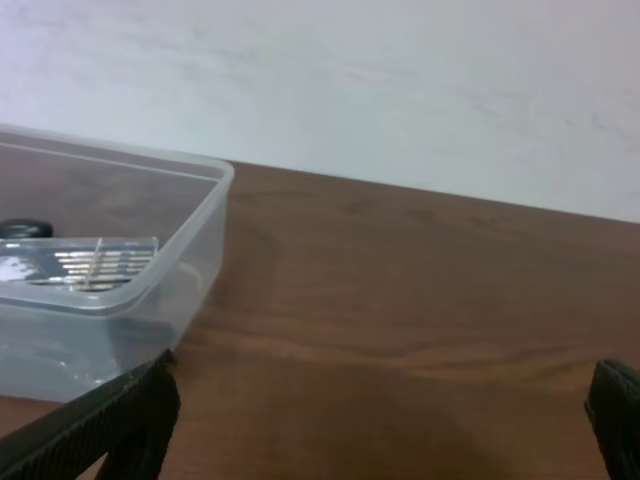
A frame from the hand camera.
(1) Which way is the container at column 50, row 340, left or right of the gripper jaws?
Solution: My answer: left.
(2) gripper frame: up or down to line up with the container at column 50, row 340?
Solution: Move the gripper down.
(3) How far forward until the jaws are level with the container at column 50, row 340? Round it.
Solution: Roughly 11 cm.
